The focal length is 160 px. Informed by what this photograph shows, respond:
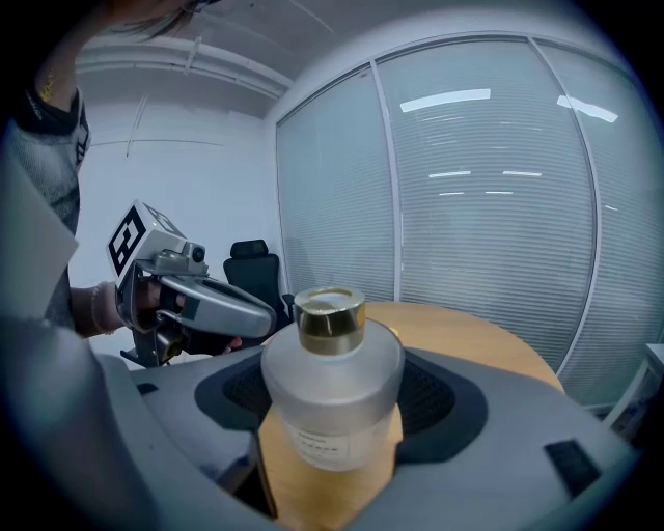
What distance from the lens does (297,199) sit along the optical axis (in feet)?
4.10

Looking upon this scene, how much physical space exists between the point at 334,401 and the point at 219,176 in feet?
5.92

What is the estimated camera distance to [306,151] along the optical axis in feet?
3.58

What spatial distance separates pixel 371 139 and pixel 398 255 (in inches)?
28.58

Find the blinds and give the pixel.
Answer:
(488,229)

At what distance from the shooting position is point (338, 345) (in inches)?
2.59

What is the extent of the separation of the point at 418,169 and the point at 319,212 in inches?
28.48

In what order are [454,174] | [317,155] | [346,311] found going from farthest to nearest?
1. [317,155]
2. [454,174]
3. [346,311]

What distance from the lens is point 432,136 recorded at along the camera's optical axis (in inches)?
23.00

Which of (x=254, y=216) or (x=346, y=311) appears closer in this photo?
(x=346, y=311)

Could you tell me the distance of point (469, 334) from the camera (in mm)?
461

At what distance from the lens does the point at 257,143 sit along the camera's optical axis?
1.37 metres

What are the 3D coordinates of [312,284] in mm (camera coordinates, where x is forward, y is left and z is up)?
(1326, 180, -152)

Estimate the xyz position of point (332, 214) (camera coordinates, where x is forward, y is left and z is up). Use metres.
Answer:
(1.070, 0.009, 0.373)

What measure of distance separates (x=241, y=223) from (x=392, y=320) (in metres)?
1.53

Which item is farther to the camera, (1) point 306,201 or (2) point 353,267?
(1) point 306,201

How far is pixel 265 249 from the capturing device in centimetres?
143.4

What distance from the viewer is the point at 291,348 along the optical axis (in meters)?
0.08
